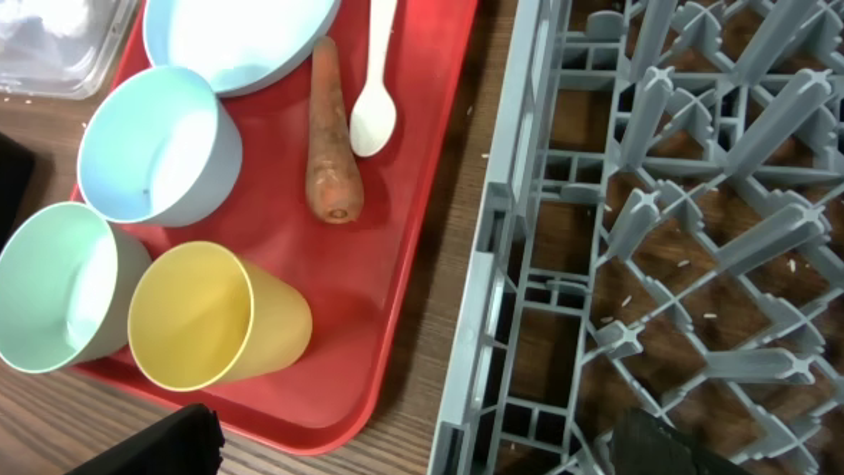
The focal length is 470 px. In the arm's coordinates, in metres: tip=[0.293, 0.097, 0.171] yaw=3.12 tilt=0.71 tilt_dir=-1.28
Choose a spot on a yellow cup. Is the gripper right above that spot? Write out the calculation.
Yellow cup: at (221, 320)
Where the gripper would land: (470, 402)
Gap right in the picture ≈ -0.167 m
Gap up in the picture ≈ 0.042 m
Picture right, in the arm's axes = (cos(yaw), sin(yaw)) = (cos(3.12), sin(3.12)) = (-1.000, 0.022)
Picture up, in the arm's axes = (-sin(yaw), cos(yaw)) = (-0.022, -1.000)
Move = gap right * picture right + gap up * picture up = -0.167 * (-1.000, 0.022) + 0.042 * (-0.022, -1.000) = (0.166, -0.046) m
Goal = tip + move = (0.293, 0.097) + (0.166, -0.046) = (0.459, 0.051) m
Length of the move = sqrt(0.166^2 + (-0.046)^2) = 0.172 m
Lined up (within 0.02 m)? 0.172 >= 0.02, so no
